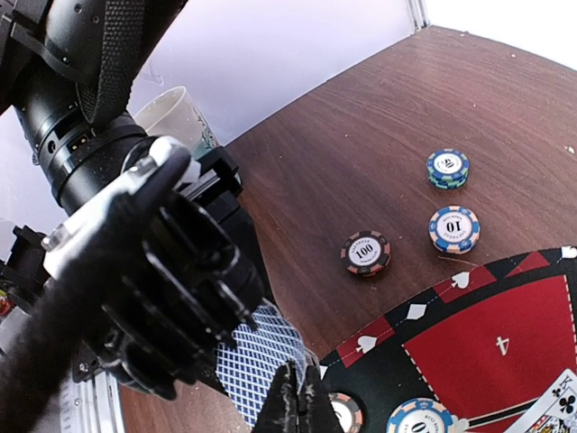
Q: Pixel (388, 50) further away than pixel (147, 215)? True or false?
A: True.
Q: please estimate depth for pixel (314, 208)
A: 30.4 centimeters.
Q: How much farther than pixel (459, 375) is pixel (44, 227) from the camera?
A: 27.0 centimeters.
Q: How far from the camera would you say pixel (471, 91) is?
A: 31.9 centimeters.
Q: In three-dimensional space, how far apart are pixel (471, 91) and pixel (314, 208)?
A: 25.2 centimeters.
Q: Work out how far pixel (147, 215) is from pixel (388, 50).
A: 54.2 centimeters.
